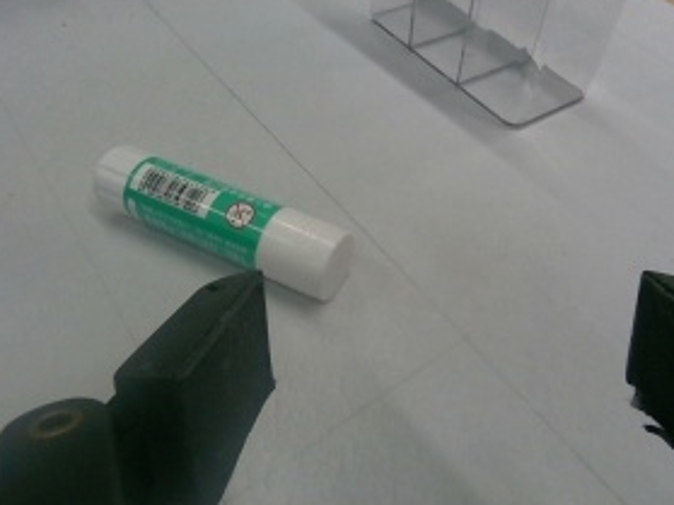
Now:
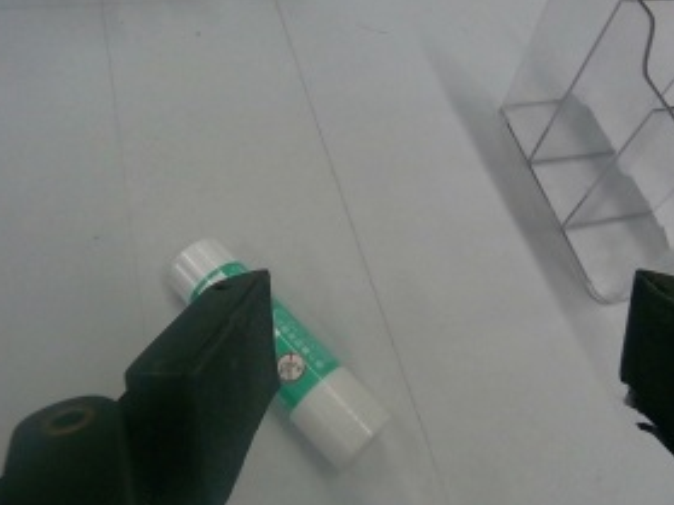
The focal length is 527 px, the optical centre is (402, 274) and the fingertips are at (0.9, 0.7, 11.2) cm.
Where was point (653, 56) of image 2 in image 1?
out of view
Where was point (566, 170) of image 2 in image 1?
[446, 46]
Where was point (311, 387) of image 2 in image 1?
[264, 225]
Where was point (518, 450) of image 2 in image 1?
[484, 251]
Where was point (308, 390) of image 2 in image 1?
[262, 228]
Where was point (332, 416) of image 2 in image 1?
[292, 243]
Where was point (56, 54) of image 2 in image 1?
out of view
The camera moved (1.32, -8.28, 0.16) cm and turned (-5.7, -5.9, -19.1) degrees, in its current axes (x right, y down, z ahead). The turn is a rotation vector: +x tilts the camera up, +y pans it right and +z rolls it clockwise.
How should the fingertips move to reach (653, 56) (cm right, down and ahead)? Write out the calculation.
Same point in image 1: out of view, so can't triangulate
Estimated depth ≈ 22.6 cm
Right of the camera = (x − centre x) × depth / focal length = (653 − 402) × 22.6 / 527 = 10.8 cm
Down from the camera = (y − centre y) × depth / focal length = (56 − 274) × 22.6 / 527 = -9.3 cm
Offset = (right, down, depth) − fingertips = (10.8, -9.3, 22.6) − (0.9, 0.7, 11.2) = (9.9, -10.0, 11.4) cm
Between the fingers? no
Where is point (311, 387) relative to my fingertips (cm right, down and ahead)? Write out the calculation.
Same point in image 1: (264, 225)
Lens distortion: small
Corrected for the turn = (264, 225) rotated by (5.7, 5.9, 19.1) degrees = (350, 140)
Parallax in y = 140 − 387 = -247 px
Pixels from centre = 140 − 274 = -134 px
Depth = (focal length × move down − pixels from centre × move ahead) / parallax = (527 × (-8.28) − (-134) × 0.16) / (-247) = (-4363.56 − (-21.44)) / (-247) = -4342.12 / (-247) = 17.6 cm
Right of the camera = (x − centre x) × depth / focal length = (311 − 402) × 17.6 / 527 = -3.0 cm
Down from the camera = (y − centre y) × depth / focal length = (387 − 274) × 17.6 / 527 = 3.8 cm
Offset = (right, down, depth) − fingertips = (-3.0, 3.8, 17.6) − (0.9, 0.7, 11.2) = (-3.9, 3.1, 6.4) cm
Between the fingers? no
